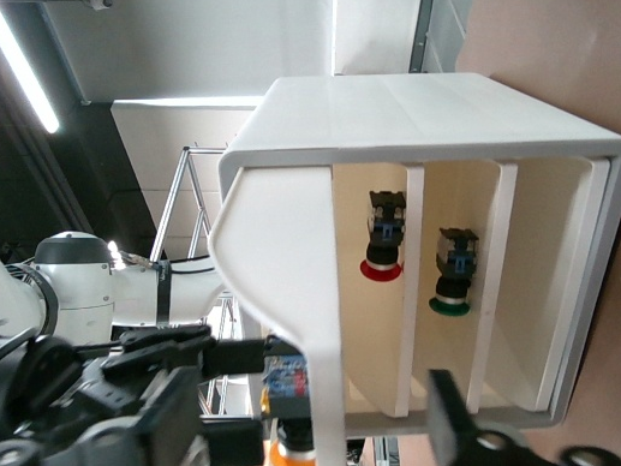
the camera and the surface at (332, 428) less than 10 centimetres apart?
No

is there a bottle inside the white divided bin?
No, there's no bottle in the bin.

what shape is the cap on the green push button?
It's round, like a flat disc.

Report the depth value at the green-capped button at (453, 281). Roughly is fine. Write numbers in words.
Forty-three centimetres

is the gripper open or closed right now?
The gripper is open, with its black fingers apart.

